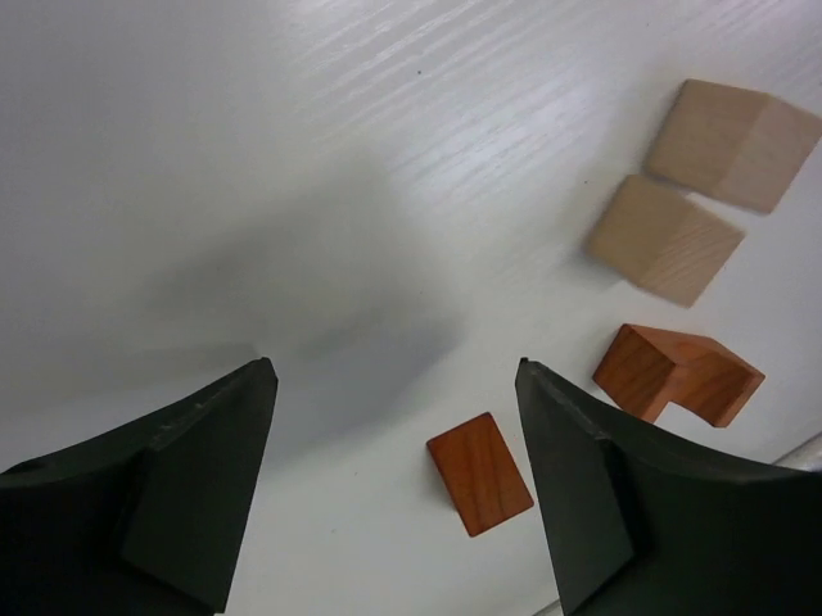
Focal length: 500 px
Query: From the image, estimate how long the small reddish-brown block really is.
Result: approx. 4.2 centimeters
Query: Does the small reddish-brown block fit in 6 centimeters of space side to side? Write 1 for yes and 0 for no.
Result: 1
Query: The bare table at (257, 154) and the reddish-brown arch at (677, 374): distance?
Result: approx. 16.4 centimeters
